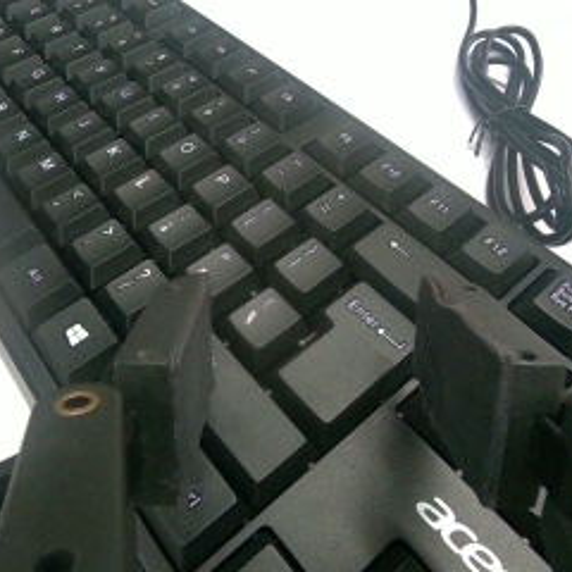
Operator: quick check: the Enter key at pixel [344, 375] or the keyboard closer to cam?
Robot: The Enter key
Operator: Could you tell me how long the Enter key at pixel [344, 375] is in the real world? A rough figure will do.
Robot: 34mm
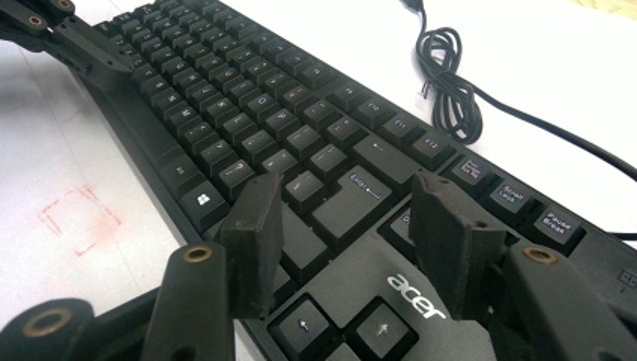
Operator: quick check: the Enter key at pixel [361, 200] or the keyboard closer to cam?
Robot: The Enter key
